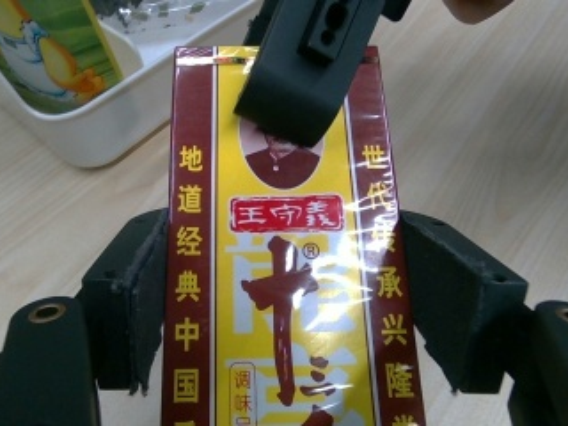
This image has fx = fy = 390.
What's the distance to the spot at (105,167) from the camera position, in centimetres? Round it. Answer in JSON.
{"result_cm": 23}

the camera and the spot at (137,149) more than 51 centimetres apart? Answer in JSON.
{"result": false}

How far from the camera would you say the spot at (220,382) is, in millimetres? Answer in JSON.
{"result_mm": 72}

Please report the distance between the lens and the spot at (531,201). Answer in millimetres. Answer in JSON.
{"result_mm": 222}

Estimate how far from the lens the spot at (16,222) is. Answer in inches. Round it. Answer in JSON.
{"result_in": 8}

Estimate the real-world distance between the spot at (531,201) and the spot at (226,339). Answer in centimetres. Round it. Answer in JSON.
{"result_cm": 21}

